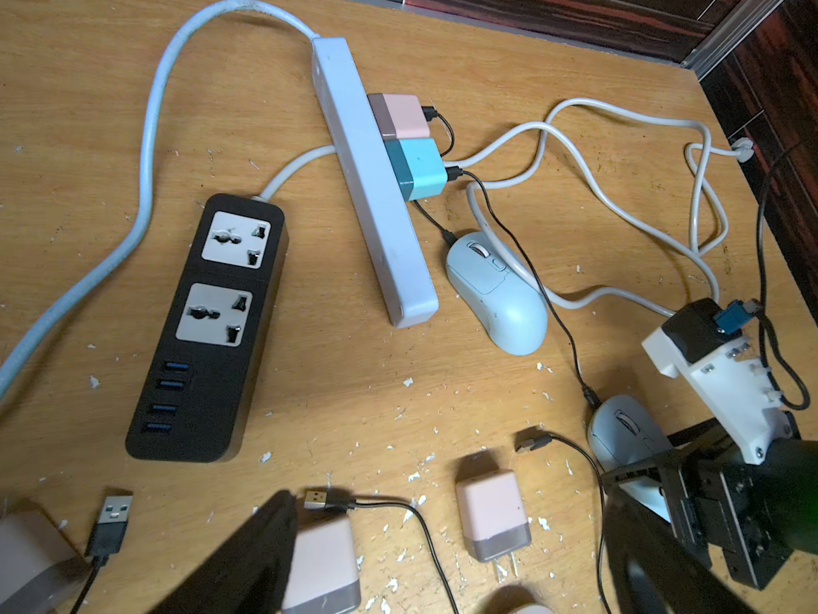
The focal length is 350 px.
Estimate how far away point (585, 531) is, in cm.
27.5
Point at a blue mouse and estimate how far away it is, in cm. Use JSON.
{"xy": [504, 301], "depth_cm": 27.8}
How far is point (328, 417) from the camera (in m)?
0.24
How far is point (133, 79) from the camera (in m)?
0.27
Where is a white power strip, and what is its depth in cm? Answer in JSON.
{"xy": [407, 291], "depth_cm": 23.9}
